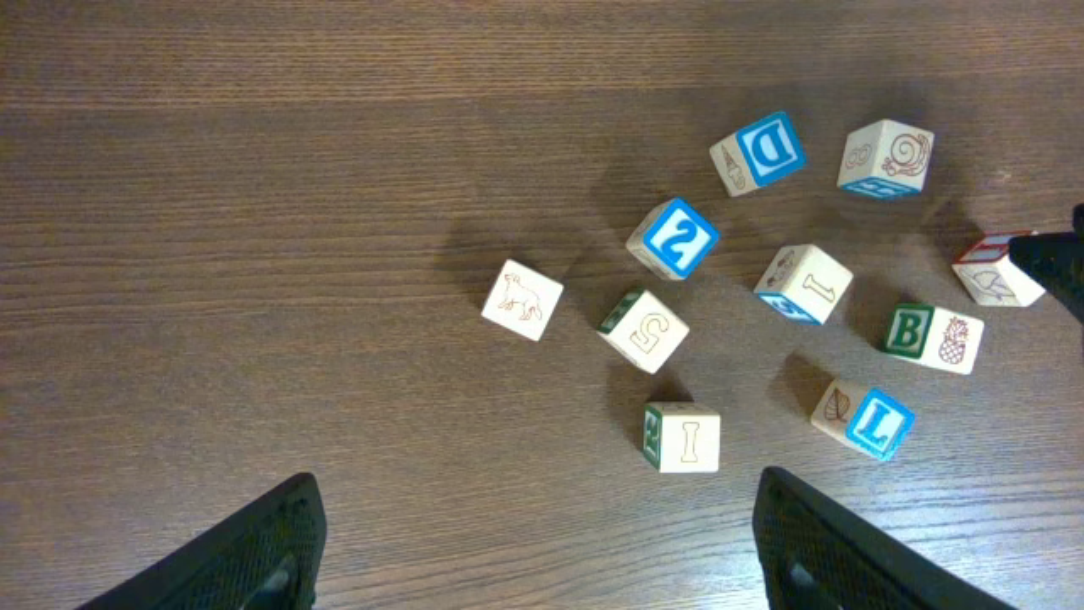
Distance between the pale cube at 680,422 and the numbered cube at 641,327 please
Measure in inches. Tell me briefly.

roughly 2.0 in

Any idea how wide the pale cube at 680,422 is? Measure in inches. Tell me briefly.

I'd say 1.5 in.

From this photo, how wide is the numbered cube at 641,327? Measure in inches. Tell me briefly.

That'd be about 1.4 in.

